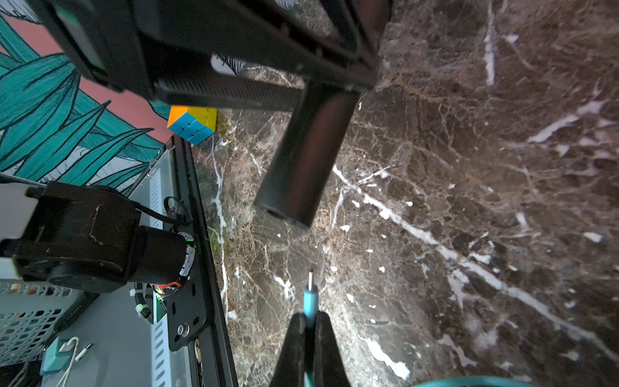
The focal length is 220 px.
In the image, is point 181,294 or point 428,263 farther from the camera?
point 181,294

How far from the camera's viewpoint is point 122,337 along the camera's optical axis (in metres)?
0.327

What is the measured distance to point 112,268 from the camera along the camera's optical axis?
0.688ft

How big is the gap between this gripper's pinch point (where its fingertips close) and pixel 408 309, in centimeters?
9.4

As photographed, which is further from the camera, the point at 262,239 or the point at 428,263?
the point at 262,239

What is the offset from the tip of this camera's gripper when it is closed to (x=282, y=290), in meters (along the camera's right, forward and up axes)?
(-0.024, 0.116, -0.032)

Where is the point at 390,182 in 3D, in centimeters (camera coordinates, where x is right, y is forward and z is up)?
(7.3, 18.9, 1.4)

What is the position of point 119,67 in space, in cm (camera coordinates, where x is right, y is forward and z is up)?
(-5.8, 6.7, 3.8)

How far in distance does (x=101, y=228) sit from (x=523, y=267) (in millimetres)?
330

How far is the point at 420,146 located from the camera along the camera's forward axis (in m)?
0.185

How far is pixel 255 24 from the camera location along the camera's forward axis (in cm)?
5.3

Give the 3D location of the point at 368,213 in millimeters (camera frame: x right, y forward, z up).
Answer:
(55, 190, -12)

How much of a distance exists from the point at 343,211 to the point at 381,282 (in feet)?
0.215

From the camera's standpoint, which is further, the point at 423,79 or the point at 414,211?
the point at 423,79

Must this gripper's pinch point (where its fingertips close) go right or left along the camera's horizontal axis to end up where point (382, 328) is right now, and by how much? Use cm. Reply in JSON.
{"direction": "right", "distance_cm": 5.5}

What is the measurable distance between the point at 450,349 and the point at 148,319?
0.365 metres

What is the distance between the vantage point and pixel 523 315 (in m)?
0.123

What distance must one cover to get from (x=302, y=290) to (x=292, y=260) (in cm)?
2.9

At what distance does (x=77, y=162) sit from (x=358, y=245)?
0.584 metres

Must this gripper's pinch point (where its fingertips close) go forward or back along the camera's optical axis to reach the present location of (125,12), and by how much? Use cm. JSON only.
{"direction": "back", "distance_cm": 4.8}

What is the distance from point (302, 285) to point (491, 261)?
0.143m

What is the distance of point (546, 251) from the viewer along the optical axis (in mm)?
126

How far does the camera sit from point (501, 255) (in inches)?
5.35

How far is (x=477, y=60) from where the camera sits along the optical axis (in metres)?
0.183

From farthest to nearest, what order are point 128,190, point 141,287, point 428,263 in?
point 128,190
point 141,287
point 428,263

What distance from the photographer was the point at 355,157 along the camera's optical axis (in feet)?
0.708

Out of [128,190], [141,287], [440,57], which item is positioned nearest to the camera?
[440,57]
